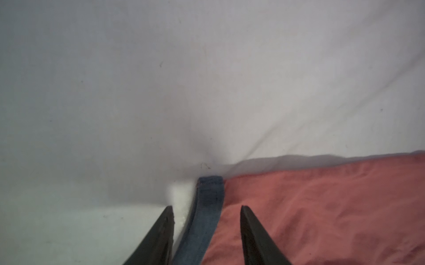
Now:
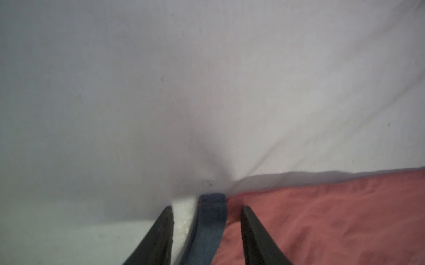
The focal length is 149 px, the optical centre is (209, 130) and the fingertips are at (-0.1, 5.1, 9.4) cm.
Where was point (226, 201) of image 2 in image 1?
[223, 182]
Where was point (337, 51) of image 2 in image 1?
[330, 39]
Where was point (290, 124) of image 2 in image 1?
[284, 110]
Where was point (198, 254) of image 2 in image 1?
[197, 233]
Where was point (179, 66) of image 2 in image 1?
[175, 54]
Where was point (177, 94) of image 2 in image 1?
[174, 81]
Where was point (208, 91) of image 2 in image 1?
[204, 78]
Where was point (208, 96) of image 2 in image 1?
[204, 82]
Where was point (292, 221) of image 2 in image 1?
[287, 203]
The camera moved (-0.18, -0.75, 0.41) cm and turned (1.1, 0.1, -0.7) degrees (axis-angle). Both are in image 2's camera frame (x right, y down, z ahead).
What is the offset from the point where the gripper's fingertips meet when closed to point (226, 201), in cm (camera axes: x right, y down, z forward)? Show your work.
In image 1: (223, 182)
Lens distortion: small, but non-square pixels can throw off triangulation
Depth by eye ≈ 10.2 cm
Right of the camera ≈ 1.1 cm
Down from the camera ≈ 4.5 cm
Offset = (right, down, depth) - fingertips = (1.1, 4.5, 10.2) - (-0.1, 5.1, 9.4) = (1.2, -0.6, 0.8) cm
Between the fingers? maybe
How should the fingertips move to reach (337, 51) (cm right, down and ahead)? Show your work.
In image 1: (330, 39)
Lens distortion: small
Without the rotation = (330, 39) rotated by (-1.1, -0.1, 0.7) degrees = (329, 44)
Parallax in x = 329 - 337 = -8 px, too small to triangulate
Depth by eye ≈ 10.2 cm
Right of the camera ≈ 8.8 cm
Down from the camera ≈ -5.1 cm
Offset = (right, down, depth) - fingertips = (8.8, -5.1, 10.2) - (-0.1, 5.1, 9.4) = (8.9, -10.2, 0.8) cm
Between the fingers? no
